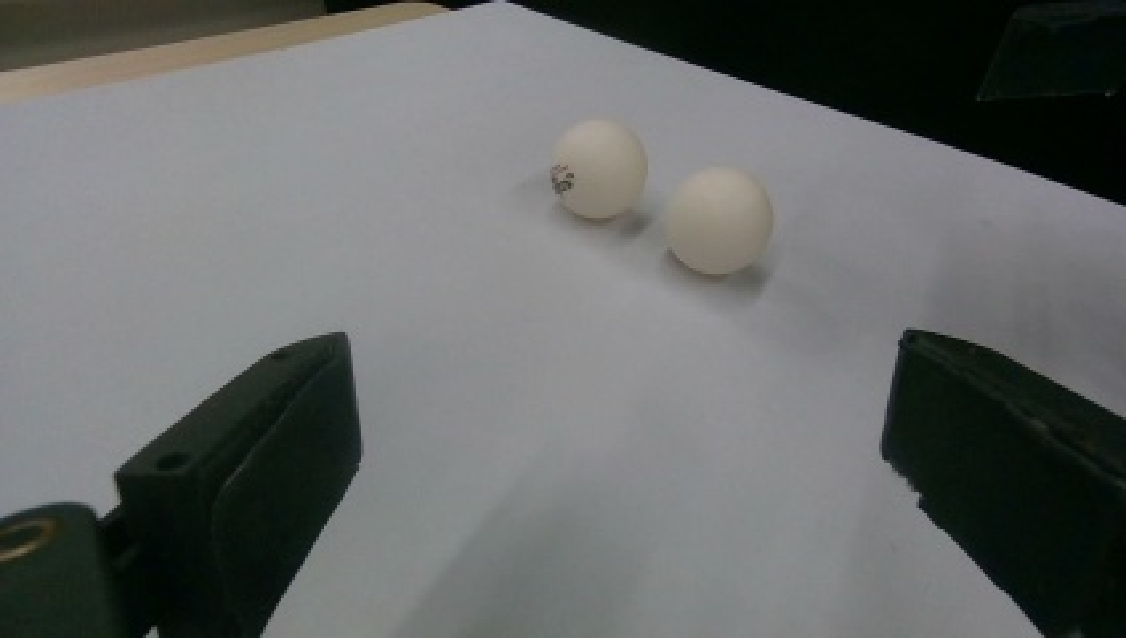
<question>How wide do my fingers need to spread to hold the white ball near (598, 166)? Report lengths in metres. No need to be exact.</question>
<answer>0.04 metres</answer>
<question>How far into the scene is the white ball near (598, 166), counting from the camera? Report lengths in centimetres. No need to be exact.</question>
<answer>22 centimetres</answer>
